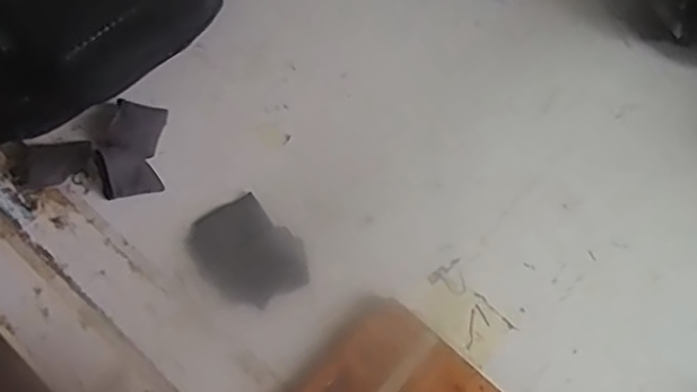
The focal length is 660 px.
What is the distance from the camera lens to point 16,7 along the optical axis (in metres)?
0.488

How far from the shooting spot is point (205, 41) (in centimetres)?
52.6

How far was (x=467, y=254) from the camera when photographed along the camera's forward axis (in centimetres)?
45.1

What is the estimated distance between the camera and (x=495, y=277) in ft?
1.457

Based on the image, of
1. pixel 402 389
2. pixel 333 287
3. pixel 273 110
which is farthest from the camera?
pixel 273 110

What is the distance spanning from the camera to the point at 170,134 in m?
0.490

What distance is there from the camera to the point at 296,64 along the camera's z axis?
0.520m

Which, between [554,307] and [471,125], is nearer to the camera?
[554,307]

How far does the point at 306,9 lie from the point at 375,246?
0.715 ft

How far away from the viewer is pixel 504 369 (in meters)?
0.417

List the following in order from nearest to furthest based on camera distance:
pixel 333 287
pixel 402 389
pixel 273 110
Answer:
1. pixel 402 389
2. pixel 333 287
3. pixel 273 110

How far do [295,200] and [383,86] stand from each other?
120 mm

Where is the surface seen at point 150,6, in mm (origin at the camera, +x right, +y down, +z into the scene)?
(-142, -137, 472)

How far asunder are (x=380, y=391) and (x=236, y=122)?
223mm

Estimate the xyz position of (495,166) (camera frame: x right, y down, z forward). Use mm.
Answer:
(109, -22, 486)

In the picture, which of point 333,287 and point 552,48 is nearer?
point 333,287

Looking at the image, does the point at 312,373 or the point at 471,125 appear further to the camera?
the point at 471,125

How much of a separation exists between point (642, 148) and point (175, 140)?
0.350m

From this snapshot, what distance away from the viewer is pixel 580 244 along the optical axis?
456mm

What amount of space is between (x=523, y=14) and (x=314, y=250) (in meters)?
0.278

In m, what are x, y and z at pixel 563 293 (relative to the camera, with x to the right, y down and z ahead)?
(0.145, 0.065, 0.442)

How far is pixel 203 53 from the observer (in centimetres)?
52.2

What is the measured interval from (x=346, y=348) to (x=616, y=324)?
179 mm
